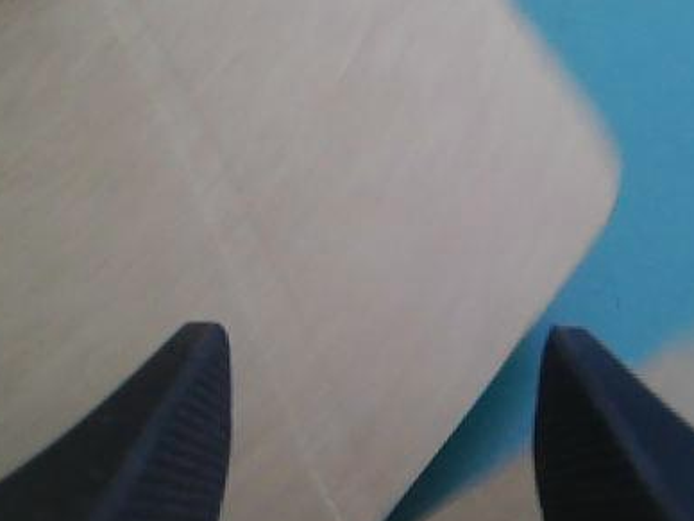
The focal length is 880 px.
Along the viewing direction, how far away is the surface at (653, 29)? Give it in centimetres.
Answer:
33.9
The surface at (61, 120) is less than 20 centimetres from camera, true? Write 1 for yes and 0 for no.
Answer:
0
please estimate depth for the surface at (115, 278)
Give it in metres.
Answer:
0.299
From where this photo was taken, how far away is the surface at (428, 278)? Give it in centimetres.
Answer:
29.6
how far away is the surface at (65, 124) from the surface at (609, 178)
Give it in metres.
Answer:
0.198
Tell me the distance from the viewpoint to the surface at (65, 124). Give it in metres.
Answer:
0.325
